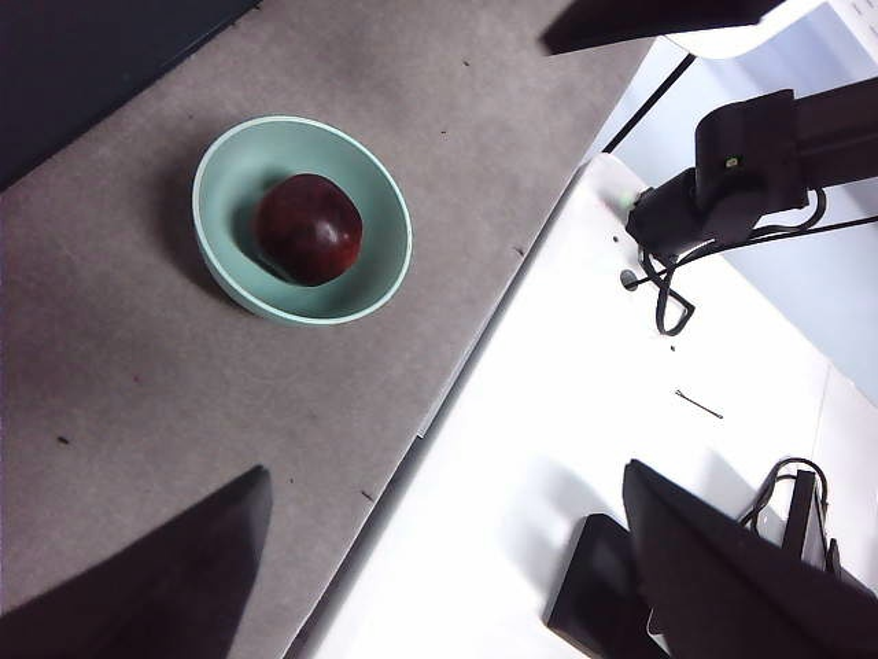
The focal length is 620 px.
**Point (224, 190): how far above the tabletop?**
2.2 centimeters

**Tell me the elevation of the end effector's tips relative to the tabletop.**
24.6 centimeters

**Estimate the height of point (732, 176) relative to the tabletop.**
11.9 centimeters

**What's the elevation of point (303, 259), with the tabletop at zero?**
4.0 centimeters

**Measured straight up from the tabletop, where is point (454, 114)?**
0.0 centimeters

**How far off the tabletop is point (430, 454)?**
0.0 centimeters

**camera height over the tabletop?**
35.7 centimeters

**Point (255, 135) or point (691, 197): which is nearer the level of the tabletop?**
Point (255, 135)

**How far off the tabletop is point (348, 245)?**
4.8 centimeters

